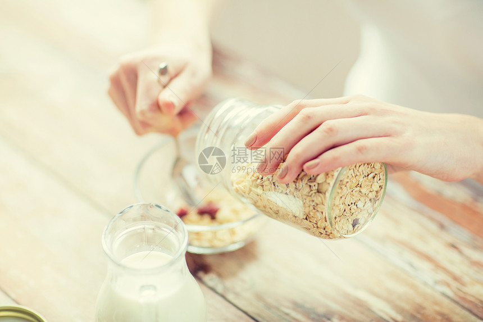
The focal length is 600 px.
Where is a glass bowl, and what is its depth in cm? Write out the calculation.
Location: (197, 224)
Opposite edges: (145, 154), (243, 245)
Size in the image = sqrt((243 - 145)^2 + (245 - 154)^2) = 134 px
Real size ≈ 13.4 cm
Depth = focal length * real size / size in the image = 600 * 13.4 / 134 = 60.0 cm
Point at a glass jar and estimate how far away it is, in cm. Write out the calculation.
Location: (292, 199)
Opposite edges: (199, 134), (371, 220)
Size in the image = sqrt((371 - 199)^2 + (220 - 134)^2) = 192 px
Real size ≈ 15.5 cm
Depth = focal length * real size / size in the image = 600 * 15.5 / 192 = 48.4 cm
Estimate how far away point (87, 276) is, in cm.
55.2
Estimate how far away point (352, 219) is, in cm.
47.8
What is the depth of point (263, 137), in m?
0.486
